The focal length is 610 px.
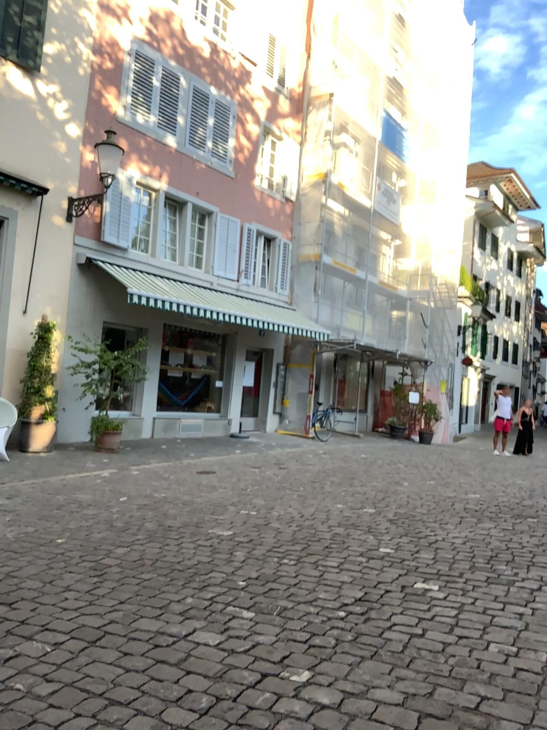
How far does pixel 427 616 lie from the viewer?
325cm

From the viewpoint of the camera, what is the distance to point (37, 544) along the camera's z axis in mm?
4383

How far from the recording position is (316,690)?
7.94ft

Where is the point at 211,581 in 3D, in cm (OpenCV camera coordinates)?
(-38, 138, 375)

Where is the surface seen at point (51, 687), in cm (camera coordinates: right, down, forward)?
(-90, 134, 248)

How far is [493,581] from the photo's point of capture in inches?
151

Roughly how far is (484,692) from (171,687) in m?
1.25

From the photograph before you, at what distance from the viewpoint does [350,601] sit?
3.44 metres

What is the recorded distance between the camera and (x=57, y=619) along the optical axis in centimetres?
318

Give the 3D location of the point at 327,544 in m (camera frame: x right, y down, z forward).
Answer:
(0.42, 1.41, 4.57)

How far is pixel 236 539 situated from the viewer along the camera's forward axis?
466cm

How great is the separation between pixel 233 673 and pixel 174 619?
70 centimetres

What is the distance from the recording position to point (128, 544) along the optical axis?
14.6ft

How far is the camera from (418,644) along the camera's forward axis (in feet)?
9.43
